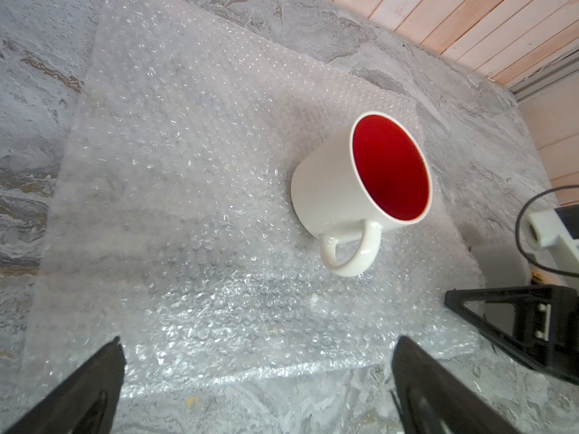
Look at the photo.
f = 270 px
**Question:** Is there more horizontal room between the bubble wrap located at (180,263) and the right edge of the photo than between it and the left edge?
**Answer:** yes

**Question:** With x increasing rightward, is the step dx from the image centre to the bubble wrap located at (180,263) positive?
**Answer:** no

